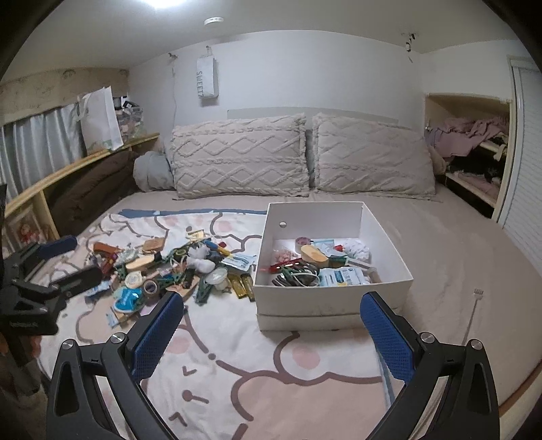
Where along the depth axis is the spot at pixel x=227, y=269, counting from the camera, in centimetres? 45.1 centimetres
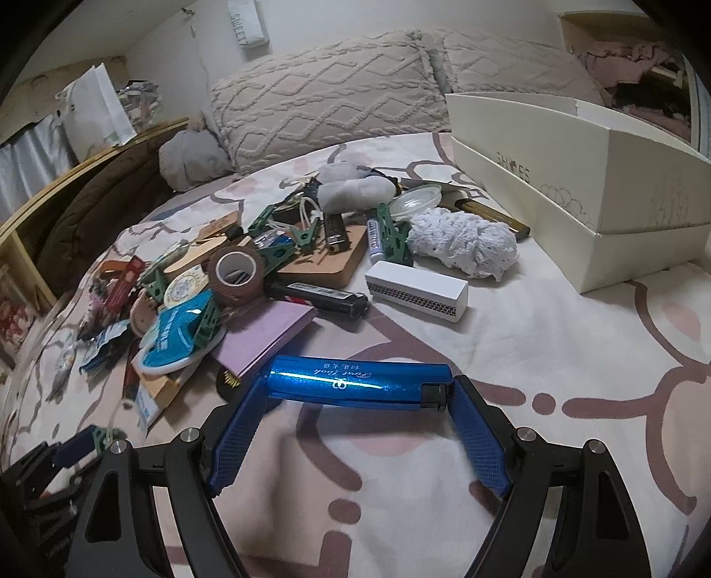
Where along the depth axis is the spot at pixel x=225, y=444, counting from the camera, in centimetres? 7.1 centimetres
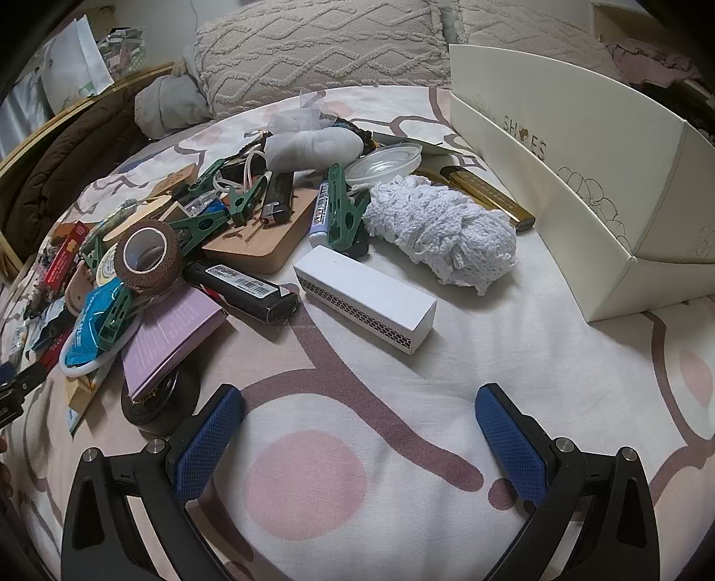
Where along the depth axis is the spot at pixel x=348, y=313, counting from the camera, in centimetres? 12.1 centimetres
